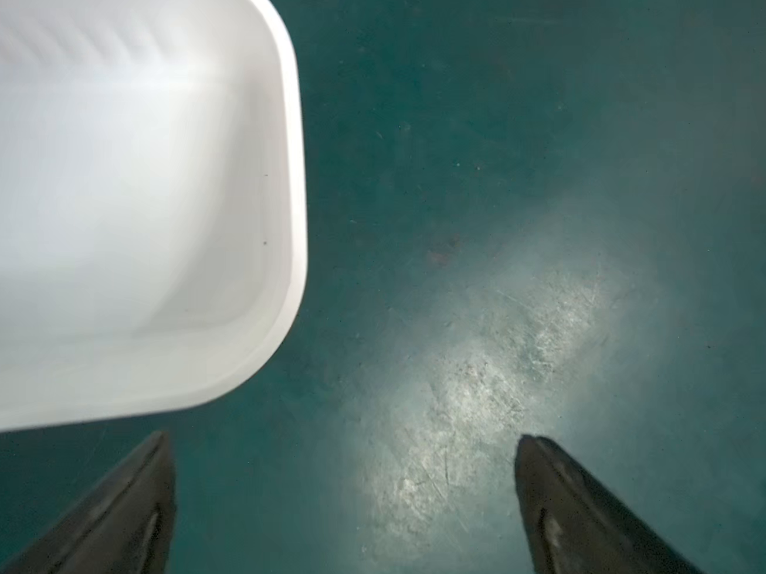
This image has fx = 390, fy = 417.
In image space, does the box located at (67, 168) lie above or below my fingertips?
above

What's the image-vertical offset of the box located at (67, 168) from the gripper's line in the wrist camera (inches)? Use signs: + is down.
-1.1

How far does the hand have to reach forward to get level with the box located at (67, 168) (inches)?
5.0

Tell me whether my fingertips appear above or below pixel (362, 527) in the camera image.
above

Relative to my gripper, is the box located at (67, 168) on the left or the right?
left

